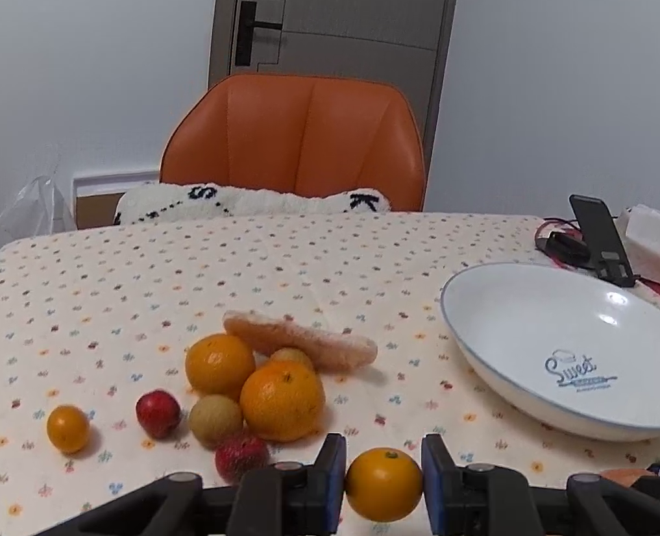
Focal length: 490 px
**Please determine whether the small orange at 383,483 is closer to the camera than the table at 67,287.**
Yep.

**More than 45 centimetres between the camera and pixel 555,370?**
Nope.

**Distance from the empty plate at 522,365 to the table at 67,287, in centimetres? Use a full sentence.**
The estimated distance from the empty plate at 522,365 to the table at 67,287 is 36.7 centimetres.

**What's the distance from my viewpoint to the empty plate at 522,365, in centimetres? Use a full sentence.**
The camera sees the empty plate at 522,365 at a depth of 30.0 centimetres.

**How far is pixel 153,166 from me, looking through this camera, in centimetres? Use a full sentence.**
In this image, the depth of pixel 153,166 is roughly 164.8 centimetres.

